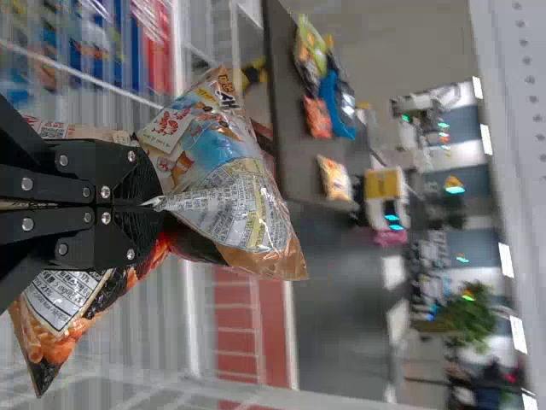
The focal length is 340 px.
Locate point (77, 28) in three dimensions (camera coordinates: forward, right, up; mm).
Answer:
(400, -240, 210)

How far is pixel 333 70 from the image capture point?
5.105ft

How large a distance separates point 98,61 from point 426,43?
169.7 centimetres

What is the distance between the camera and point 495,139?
0.886 feet

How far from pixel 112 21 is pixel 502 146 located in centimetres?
45.5

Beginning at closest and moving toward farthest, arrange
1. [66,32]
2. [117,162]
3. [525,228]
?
1. [117,162]
2. [525,228]
3. [66,32]

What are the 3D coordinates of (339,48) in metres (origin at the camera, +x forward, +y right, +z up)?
(1.681, 0.317, 0.779)

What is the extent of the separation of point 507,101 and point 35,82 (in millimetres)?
519

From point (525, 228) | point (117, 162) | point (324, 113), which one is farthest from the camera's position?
point (324, 113)

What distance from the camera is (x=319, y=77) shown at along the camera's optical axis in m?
1.43

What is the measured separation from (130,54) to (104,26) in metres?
0.04

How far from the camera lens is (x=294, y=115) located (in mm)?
1243

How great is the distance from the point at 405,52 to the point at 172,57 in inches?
63.32

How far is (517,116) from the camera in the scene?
10.43 inches

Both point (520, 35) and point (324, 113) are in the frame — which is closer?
point (520, 35)

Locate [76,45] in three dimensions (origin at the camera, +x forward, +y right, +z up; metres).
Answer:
(0.401, -0.241, 0.190)

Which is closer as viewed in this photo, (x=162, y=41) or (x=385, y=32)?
(x=162, y=41)

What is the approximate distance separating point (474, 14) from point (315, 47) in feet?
4.06

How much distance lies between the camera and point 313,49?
138.9 cm

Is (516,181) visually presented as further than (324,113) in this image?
No

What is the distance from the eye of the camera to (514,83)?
0.27m

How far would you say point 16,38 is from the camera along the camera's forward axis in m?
0.40

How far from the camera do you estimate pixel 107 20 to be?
1.361 feet
